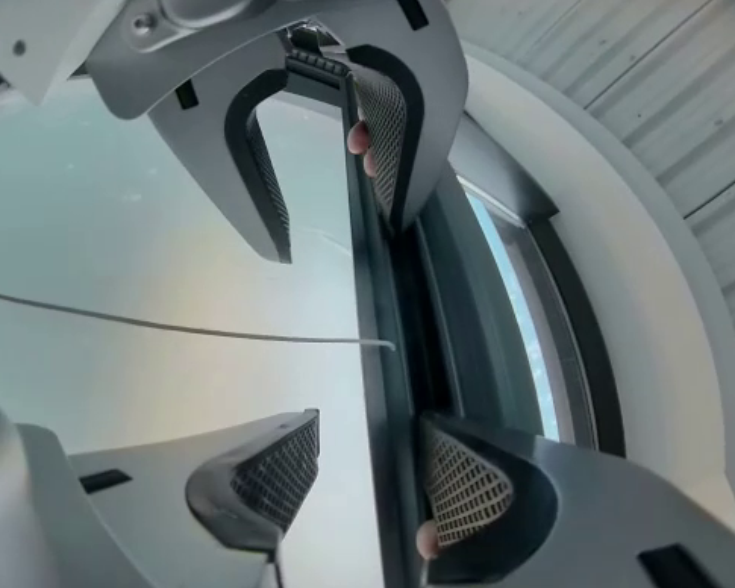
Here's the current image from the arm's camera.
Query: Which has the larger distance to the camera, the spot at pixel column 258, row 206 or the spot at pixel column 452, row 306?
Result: the spot at pixel column 452, row 306
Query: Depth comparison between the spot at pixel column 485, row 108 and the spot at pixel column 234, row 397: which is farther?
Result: the spot at pixel column 485, row 108
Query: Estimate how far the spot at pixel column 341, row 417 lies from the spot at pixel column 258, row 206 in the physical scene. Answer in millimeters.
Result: 141 mm
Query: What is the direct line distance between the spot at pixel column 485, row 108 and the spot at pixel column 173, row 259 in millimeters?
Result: 1404 mm
